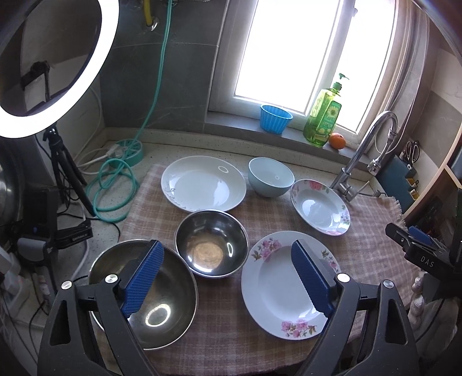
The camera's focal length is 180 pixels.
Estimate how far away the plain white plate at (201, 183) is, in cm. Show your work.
Physical size ≈ 18.2 cm
Opposite edges: (160, 184), (245, 182)
Apparent size = √((245 − 160)² + (184 − 182)²) = 85 px
Distance from the camera = focal length × physical size / apparent size = 180 × 18.2 / 85 = 38.5 cm
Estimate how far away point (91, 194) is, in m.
0.347
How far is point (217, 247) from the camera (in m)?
0.287
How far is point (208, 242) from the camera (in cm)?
28.7
